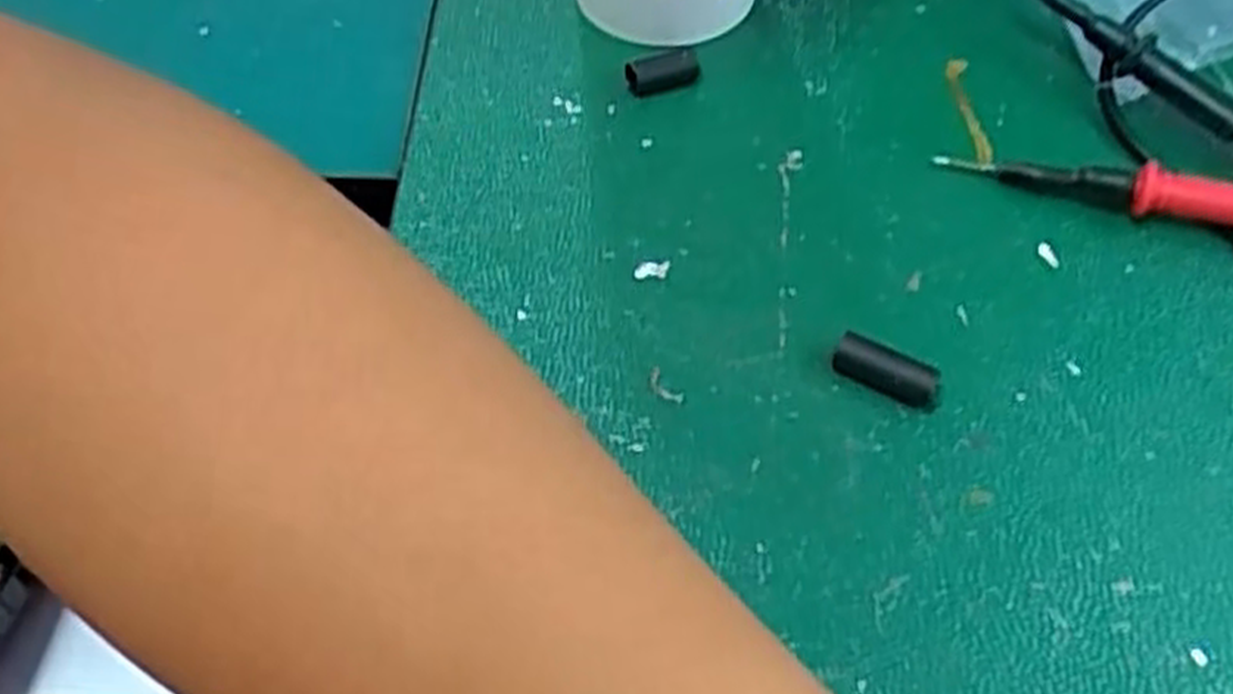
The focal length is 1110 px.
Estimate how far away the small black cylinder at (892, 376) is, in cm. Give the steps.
Opposite edges: (835, 347), (939, 396)
Actual size ≈ 2.5 cm
Size in pixels = √((939 - 835)² + (396 - 347)²) = 115 px
Depth = focal length · actual size / size in pixels = 1110 · 2.5 / 115 = 24.1 cm
